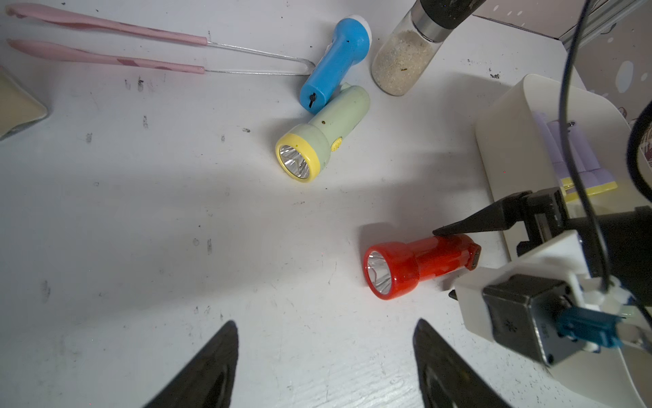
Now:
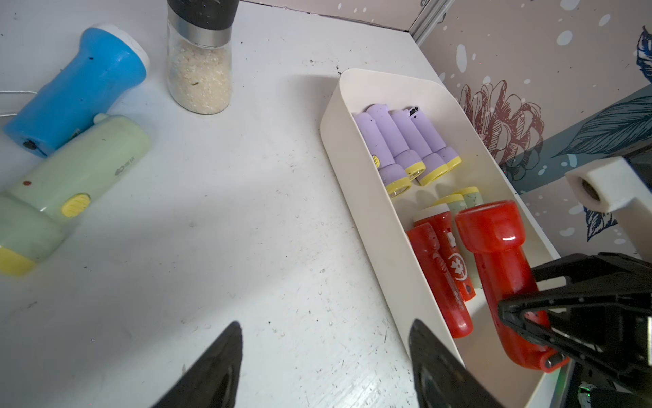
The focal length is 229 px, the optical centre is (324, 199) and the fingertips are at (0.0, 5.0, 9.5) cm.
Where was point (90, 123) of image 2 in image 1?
[339, 89]
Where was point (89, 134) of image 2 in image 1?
[345, 96]
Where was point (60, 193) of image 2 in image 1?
[334, 134]
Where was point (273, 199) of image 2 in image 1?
[435, 176]
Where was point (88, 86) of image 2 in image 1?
[343, 61]
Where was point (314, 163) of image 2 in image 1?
[467, 154]
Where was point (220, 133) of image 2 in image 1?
[401, 113]
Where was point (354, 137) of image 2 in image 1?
[534, 141]
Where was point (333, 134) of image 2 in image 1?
[495, 132]
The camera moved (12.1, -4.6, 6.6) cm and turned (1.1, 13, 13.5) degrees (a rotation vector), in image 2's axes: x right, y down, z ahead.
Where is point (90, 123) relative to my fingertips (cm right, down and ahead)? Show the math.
In image 1: (339, 89)
Lens distortion: small
Without the rotation = (339, 89) rotated by (-1.1, -13, -13.5) degrees = (261, 98)
Disparity in x = 261 − 90 = 171 px
Pixels from centre = 261 − 324 = -63 px
Depth = (focal length × move right − pixels from centre × move ahead) ÷ disparity = (229 × 12.1 − (-63) × 6.6) ÷ 171 = (2770.9 − (-415.8)) ÷ 171 = 3186.7 ÷ 171 = 18.6 cm
Right of the camera ≈ -19.1 cm
Down from the camera ≈ -5.8 cm
Offset = (right, down, depth) − fingertips = (-19.1, -5.8, 18.6) − (0.0, 5.0, 9.5) = (-19.1, -10.8, 9.1) cm
Between the fingers? no
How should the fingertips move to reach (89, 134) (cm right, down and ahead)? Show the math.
In image 1: (345, 96)
Lens distortion: small
Without the rotation = (345, 96) rotated by (-1.1, -13, -13.5) degrees = (269, 104)
Disparity in x = 269 − 89 = 180 px
Pixels from centre = 269 − 324 = -55 px
Depth = (focal length × move right − pixels from centre × move ahead) ÷ disparity = (229 × 12.1 − (-55) × 6.6) ÷ 180 = (2770.9 − (-363)) ÷ 180 = 3133.9 ÷ 180 = 17.4 cm
Right of the camera ≈ -18.0 cm
Down from the camera ≈ -4.6 cm
Offset = (right, down, depth) − fingertips = (-18.0, -4.6, 17.4) − (0.0, 5.0, 9.5) = (-18.0, -9.6, 7.9) cm
Between the fingers? no
